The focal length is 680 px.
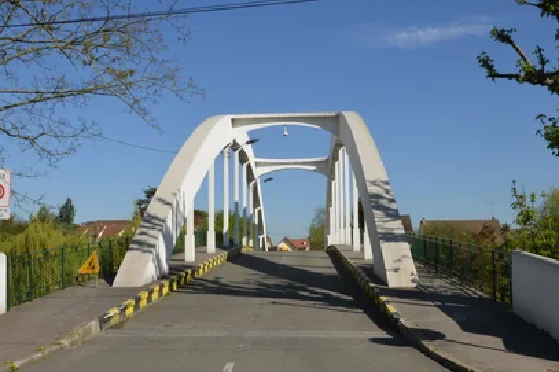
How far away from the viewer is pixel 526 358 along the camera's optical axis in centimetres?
948

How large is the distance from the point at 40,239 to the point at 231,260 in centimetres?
1490

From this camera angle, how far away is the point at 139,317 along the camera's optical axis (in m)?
14.4

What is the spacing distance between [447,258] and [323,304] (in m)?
6.05

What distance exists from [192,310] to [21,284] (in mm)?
3833

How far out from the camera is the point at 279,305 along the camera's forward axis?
53.1ft

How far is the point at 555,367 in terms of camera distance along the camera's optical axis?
9040 millimetres

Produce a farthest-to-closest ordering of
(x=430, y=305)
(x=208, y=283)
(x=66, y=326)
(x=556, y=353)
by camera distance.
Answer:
1. (x=208, y=283)
2. (x=430, y=305)
3. (x=66, y=326)
4. (x=556, y=353)

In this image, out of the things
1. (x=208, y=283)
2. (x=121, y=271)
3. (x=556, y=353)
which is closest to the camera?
(x=556, y=353)

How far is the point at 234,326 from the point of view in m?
13.2

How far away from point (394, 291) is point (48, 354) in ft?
28.9

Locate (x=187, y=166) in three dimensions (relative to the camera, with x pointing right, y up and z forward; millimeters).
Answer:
(-3263, 677, 24076)

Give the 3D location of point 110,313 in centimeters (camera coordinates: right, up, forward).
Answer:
(-337, -254, 1337)

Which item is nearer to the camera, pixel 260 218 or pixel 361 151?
pixel 361 151

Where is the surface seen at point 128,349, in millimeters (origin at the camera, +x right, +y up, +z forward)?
(-2442, -2641, 10840)

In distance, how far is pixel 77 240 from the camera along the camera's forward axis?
923 inches

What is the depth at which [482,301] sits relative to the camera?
14.4m

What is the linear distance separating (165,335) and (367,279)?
836 cm

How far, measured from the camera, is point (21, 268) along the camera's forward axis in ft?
48.0

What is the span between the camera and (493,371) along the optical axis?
8.73 metres

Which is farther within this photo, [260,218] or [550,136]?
[260,218]

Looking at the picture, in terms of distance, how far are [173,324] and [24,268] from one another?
12.7 feet

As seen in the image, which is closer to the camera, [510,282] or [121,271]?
[510,282]
